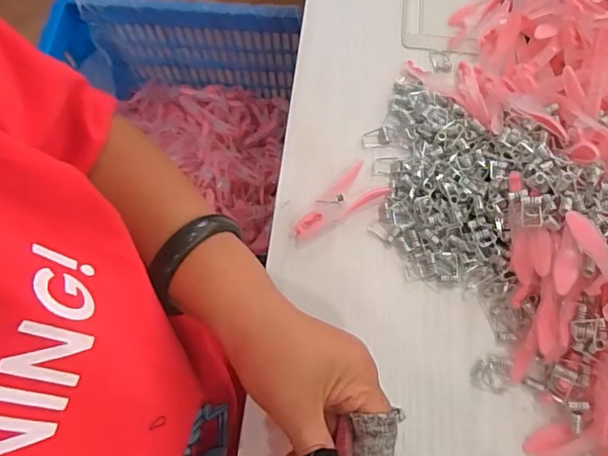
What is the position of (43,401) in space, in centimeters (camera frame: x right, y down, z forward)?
(-11.6, 7.7, 24.2)

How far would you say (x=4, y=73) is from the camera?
267mm

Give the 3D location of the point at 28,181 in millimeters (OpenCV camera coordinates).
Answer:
(-128, -22, 247)

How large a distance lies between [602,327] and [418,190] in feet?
0.514

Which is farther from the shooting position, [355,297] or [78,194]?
[355,297]

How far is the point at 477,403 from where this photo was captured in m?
0.342

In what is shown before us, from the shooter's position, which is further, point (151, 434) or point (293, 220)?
point (293, 220)

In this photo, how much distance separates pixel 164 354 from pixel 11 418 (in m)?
0.086

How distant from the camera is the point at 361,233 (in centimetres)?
39.2

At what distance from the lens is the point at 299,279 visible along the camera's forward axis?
380 mm

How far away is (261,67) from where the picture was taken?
104.3 centimetres

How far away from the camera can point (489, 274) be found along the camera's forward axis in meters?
0.365

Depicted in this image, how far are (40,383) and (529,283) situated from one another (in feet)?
0.978

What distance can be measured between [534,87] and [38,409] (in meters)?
0.407

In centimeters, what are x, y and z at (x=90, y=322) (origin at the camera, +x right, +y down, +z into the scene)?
(-10.3, 4.5, 25.8)

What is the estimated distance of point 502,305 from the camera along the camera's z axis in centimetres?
35.8

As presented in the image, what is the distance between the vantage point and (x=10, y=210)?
9.42 inches

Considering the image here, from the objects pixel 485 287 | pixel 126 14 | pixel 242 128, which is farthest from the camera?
pixel 242 128

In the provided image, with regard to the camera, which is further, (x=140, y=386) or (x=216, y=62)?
(x=216, y=62)

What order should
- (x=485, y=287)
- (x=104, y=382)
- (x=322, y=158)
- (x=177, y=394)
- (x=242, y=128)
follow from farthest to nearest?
(x=242, y=128), (x=322, y=158), (x=485, y=287), (x=177, y=394), (x=104, y=382)

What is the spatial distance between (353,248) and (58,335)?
0.693ft

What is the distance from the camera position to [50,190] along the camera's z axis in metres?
0.256

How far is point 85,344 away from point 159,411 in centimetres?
6.7
